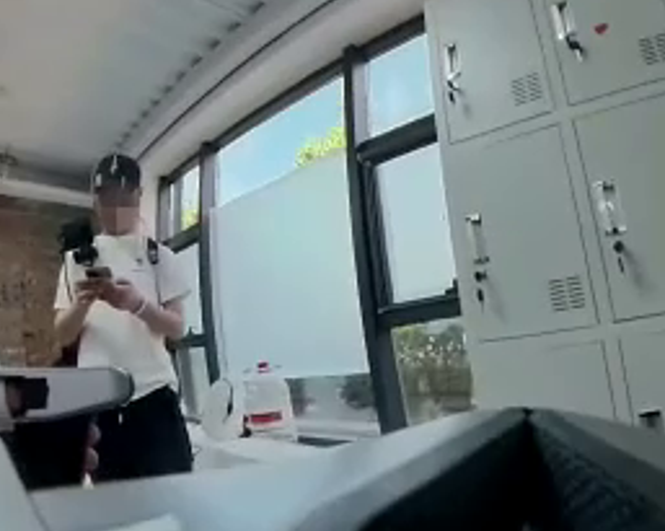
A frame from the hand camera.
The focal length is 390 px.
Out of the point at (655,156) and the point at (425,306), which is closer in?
The point at (655,156) is the nearer one.
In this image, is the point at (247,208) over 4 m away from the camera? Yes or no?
no
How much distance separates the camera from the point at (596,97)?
0.59 m.
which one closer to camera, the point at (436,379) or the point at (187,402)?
the point at (436,379)
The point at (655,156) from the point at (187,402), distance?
Close to 3.99 m.
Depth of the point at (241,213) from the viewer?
Roughly 3.02 m.
